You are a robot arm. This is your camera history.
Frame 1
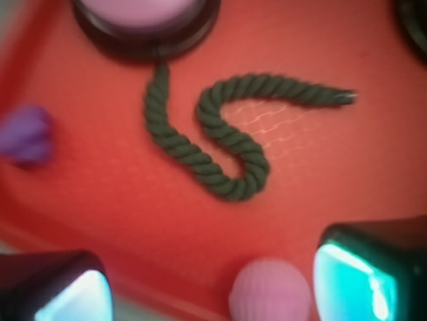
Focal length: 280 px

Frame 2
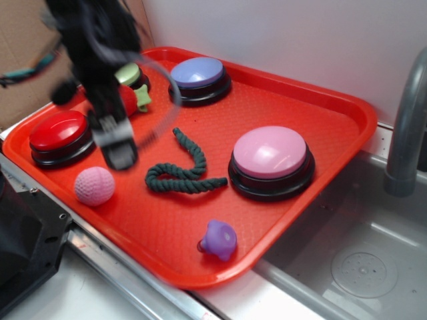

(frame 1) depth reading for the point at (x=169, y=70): 16 cm
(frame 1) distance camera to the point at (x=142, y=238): 16 cm
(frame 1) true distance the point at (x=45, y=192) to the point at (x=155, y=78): 9 cm
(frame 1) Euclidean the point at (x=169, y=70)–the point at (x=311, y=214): 12 cm
